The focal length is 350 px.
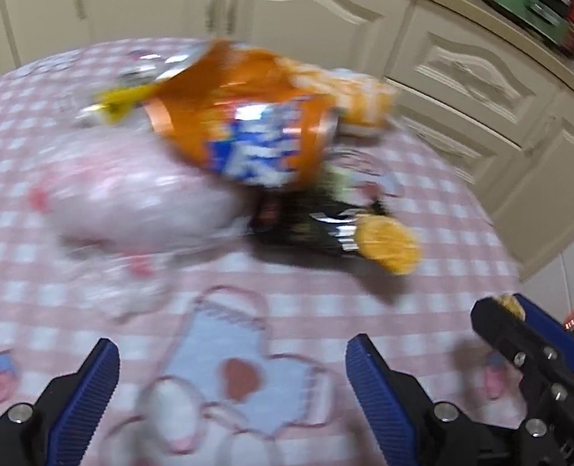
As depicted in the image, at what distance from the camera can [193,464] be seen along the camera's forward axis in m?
0.121

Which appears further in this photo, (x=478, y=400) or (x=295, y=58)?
(x=295, y=58)

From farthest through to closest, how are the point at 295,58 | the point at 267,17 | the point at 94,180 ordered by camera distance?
the point at 295,58 → the point at 267,17 → the point at 94,180

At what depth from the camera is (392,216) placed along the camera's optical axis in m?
0.225

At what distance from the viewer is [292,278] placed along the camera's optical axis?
0.183m

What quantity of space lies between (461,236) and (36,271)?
273 mm

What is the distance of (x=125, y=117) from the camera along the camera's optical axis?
18.3 cm

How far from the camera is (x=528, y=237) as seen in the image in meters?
0.947

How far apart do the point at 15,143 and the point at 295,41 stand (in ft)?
2.232

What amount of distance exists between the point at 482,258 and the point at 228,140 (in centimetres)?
18.9

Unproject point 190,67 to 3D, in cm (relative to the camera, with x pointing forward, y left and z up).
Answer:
(16.5, 4.8, 8.9)

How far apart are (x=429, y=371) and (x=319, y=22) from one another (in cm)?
73.4

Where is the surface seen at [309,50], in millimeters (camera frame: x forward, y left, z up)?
(730, -66, 423)

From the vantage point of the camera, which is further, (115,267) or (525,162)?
(525,162)

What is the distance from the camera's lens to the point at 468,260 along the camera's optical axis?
21.9 cm

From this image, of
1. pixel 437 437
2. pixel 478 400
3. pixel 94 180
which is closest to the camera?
pixel 437 437

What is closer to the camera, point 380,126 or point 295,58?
point 380,126

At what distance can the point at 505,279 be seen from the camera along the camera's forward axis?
0.718 feet

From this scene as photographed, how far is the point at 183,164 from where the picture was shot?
162 mm

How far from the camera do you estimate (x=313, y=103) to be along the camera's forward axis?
0.170 m

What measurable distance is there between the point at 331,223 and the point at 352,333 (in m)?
0.060

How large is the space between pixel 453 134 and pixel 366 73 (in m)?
0.268

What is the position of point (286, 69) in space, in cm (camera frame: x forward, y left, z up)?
(20.7, -0.2, 10.5)
